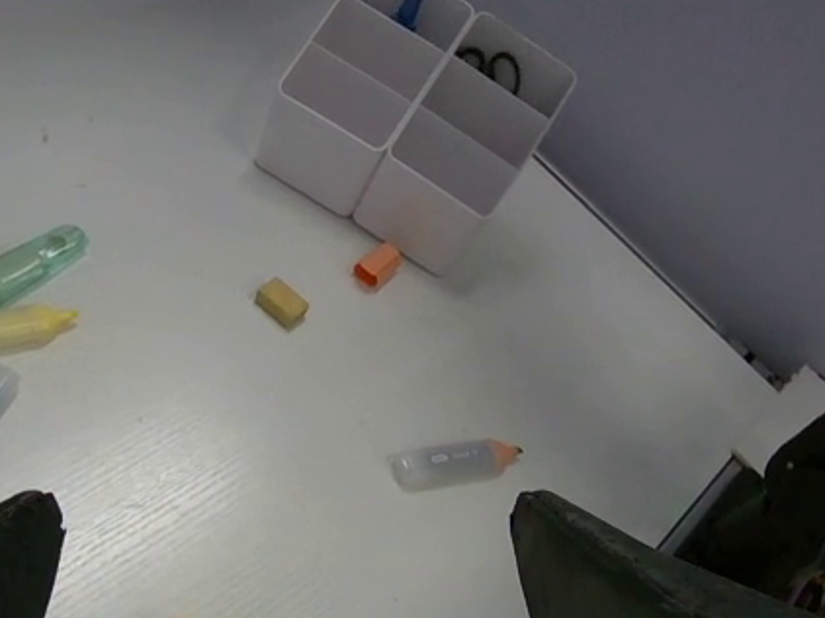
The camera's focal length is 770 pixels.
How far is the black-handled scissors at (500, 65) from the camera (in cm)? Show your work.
Physical size ≈ 4.8 cm
Edge pixels: (472, 47), (521, 79)
Size in pixels = √((521 − 472)² + (79 − 47)²) = 59 px
Depth = focal length × physical size ÷ size in pixels = 770 × 4.8 ÷ 59 = 62.6 cm
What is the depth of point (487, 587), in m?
0.477
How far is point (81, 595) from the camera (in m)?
0.387
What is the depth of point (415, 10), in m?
0.593
